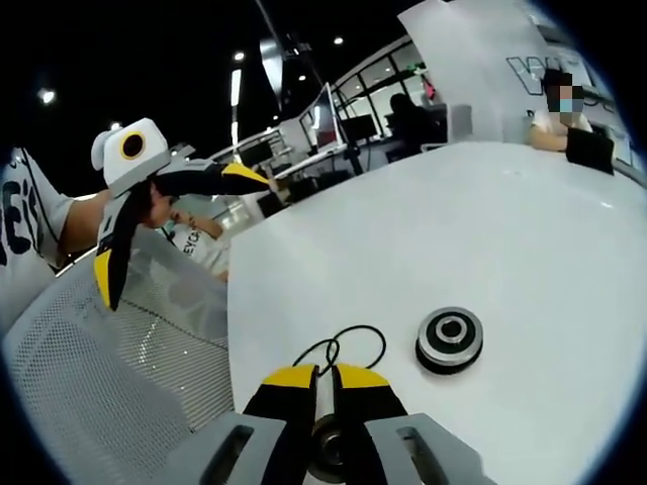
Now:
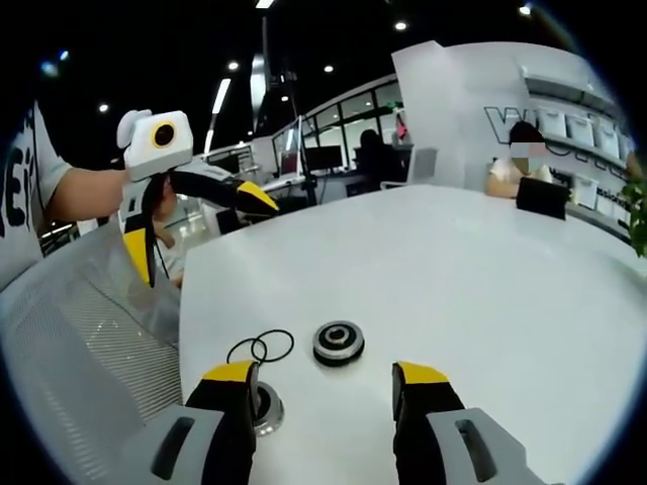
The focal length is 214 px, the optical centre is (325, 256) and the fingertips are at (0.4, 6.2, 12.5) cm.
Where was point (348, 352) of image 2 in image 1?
[466, 355]
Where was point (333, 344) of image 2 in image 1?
[447, 343]
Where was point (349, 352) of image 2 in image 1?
[467, 354]
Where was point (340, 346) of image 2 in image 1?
[456, 346]
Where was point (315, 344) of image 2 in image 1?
[421, 343]
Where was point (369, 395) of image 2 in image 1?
[492, 412]
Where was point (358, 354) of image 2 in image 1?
[476, 356]
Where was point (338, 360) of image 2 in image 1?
[452, 366]
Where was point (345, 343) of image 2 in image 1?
[462, 341]
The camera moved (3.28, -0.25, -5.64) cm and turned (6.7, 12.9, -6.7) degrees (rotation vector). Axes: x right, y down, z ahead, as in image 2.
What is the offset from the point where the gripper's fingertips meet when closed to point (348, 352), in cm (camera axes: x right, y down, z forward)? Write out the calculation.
Same point in image 1: (466, 355)
Lens distortion: too large to triangulate
Depth ≈ 15.4 cm
Right of the camera ≈ 1.8 cm
Down from the camera ≈ 7.5 cm
Offset = (right, down, depth) − fingertips = (1.8, 7.5, 15.4) − (0.4, 6.2, 12.5) = (1.4, 1.3, 2.9) cm
Between the fingers? no
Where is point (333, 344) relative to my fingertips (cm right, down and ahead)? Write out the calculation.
Same point in image 1: (447, 343)
Lens distortion: too large to triangulate
Depth ≈ 16.0 cm
Right of the camera ≈ 0.6 cm
Down from the camera ≈ 6.9 cm
Offset = (right, down, depth) − fingertips = (0.6, 6.9, 16.0) − (0.4, 6.2, 12.5) = (0.2, 0.7, 3.5) cm
Between the fingers? no
